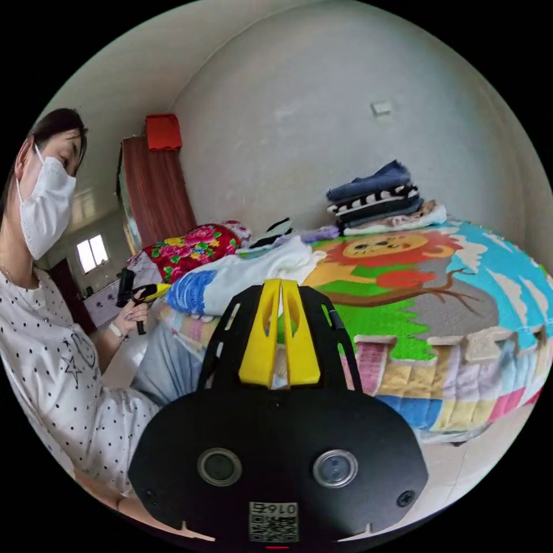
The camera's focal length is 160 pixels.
Question: Pixel (310,148) closer than 200 centimetres to the lens? Return a boolean.
Answer: true

Question: Which lies at the greater depth: pixel (307,144) or pixel (400,292)?
Answer: pixel (307,144)

Question: how far is pixel (400,292) from pixel (310,148) in real life
[centimetres]
Answer: 136.5 centimetres

Question: What's the z-distance of pixel (207,156) from the camera? [centimetres]
Answer: 155.1 centimetres

Question: Give an estimate of the distance between pixel (149,355) and pixel (207,156). [centimetres]
Answer: 216.2 centimetres

Question: Estimate the true distance between pixel (186,208) and pixel (234,156). [centimetres]
Answer: 106.5 centimetres

Question: I'm trying to tell which is farther from the camera, pixel (186,208) or pixel (149,355).
Answer: pixel (186,208)

Question: camera to pixel (234,156) distance pls
[centimetres]
Answer: 140.0 centimetres

